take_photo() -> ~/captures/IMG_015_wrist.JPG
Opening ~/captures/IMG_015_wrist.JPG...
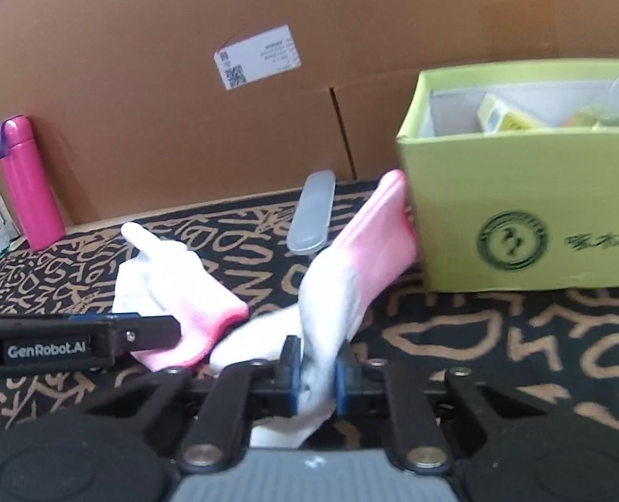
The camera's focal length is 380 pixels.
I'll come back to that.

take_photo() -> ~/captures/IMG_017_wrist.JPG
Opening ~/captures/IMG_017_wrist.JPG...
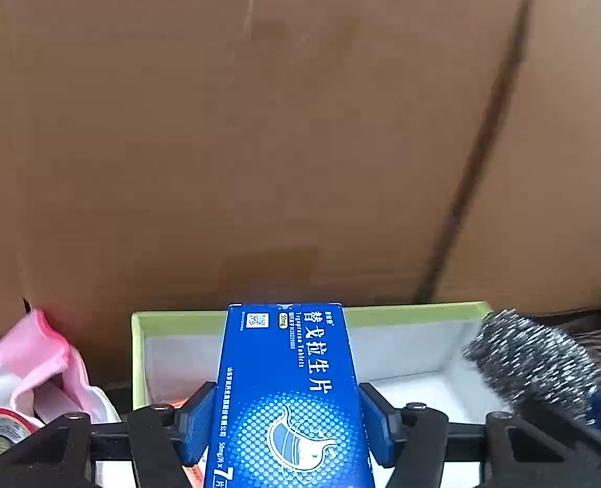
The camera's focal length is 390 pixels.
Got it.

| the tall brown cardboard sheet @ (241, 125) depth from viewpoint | 22 centimeters |
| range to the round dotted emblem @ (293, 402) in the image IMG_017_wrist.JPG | 13 centimeters |
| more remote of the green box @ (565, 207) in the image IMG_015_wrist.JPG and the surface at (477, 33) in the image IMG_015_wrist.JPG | The surface at (477, 33) in the image IMG_015_wrist.JPG |
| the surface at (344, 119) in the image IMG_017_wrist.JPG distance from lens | 24 centimeters |
